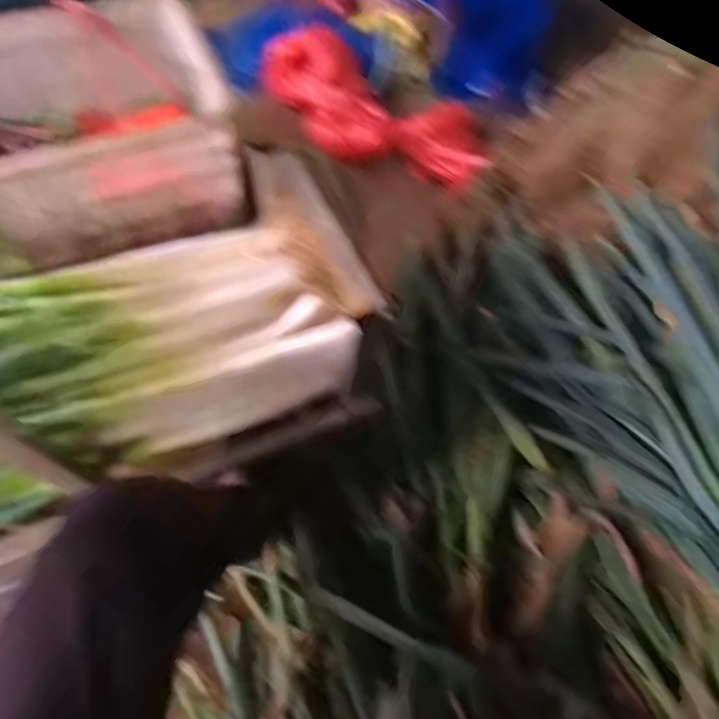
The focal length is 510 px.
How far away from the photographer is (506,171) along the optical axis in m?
0.928

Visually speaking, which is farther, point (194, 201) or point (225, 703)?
point (194, 201)

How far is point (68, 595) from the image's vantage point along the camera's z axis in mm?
317

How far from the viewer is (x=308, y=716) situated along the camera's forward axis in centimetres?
57.2

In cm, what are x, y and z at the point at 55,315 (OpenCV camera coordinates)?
(-32.0, -4.7, 53.8)

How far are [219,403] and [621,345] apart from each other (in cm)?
53.4

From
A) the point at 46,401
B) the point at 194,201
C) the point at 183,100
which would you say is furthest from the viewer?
the point at 183,100

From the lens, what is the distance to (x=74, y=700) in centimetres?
31.7

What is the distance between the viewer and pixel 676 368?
2.135 feet

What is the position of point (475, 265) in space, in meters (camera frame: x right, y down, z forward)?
(0.218, -0.177, 0.958)

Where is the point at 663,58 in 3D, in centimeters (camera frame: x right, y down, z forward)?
(50.0, -49.4, 84.0)

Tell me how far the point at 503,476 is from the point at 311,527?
0.351 metres

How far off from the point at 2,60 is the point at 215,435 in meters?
0.736

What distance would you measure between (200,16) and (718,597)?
1.614 metres

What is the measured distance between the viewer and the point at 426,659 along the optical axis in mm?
595

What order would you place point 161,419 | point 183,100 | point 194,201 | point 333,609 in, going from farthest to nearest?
point 183,100, point 194,201, point 333,609, point 161,419

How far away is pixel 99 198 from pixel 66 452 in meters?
0.419

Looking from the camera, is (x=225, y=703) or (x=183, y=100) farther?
(x=183, y=100)

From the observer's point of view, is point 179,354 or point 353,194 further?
point 353,194

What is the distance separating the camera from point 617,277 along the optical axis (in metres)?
0.697

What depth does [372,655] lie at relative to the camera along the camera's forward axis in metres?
0.606

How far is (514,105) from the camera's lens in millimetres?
1179

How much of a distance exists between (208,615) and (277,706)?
0.169 m
